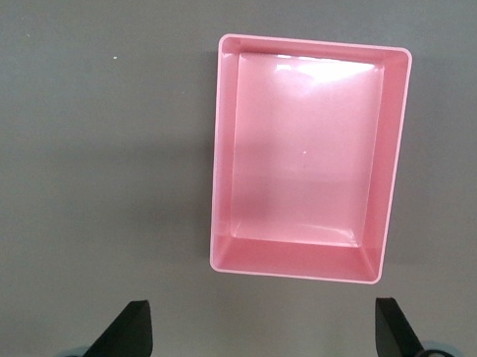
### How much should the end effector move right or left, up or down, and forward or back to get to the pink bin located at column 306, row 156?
4 cm right, 3 cm up and 44 cm forward in the hand's frame.

